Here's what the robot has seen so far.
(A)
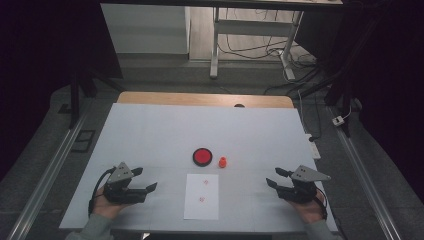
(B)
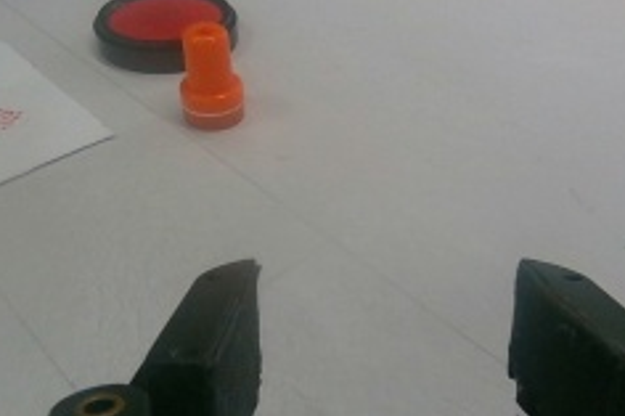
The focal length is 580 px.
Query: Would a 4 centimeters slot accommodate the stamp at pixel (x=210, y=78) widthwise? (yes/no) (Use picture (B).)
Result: Yes
